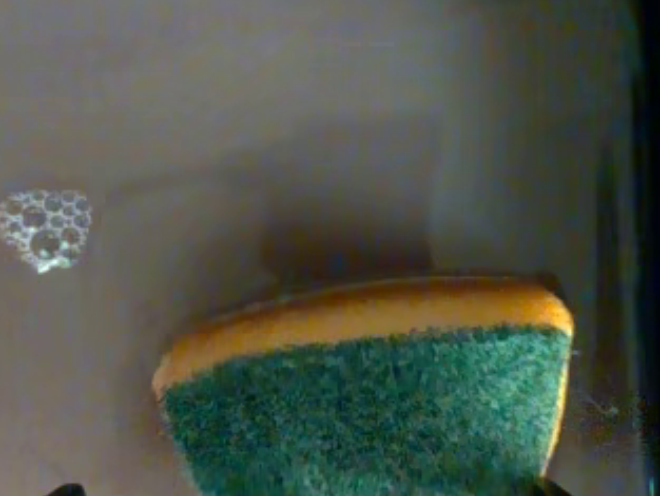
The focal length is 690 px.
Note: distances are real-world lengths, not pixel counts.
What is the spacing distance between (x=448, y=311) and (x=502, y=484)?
2.4 centimetres

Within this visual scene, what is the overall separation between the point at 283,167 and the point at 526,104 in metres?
0.04

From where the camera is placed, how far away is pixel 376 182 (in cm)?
10.5

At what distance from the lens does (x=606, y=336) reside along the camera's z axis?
107 millimetres

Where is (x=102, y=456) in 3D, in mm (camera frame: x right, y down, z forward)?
(-38, 34, 110)

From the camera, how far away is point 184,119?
105 mm

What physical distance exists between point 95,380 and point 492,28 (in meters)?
0.08

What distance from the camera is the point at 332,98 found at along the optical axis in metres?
0.10

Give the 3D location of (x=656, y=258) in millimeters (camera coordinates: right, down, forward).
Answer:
(49, 2, 103)

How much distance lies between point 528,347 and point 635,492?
4.0 cm

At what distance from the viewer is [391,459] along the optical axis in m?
0.09

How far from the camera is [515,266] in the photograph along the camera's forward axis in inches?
4.18

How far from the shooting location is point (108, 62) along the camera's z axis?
0.10 m

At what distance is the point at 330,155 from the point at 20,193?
0.160 ft

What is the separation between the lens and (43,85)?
105mm

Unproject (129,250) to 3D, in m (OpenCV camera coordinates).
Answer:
(-0.031, 0.000, 0.107)

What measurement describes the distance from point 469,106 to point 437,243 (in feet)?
0.07

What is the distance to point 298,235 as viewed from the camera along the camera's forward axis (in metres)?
0.11
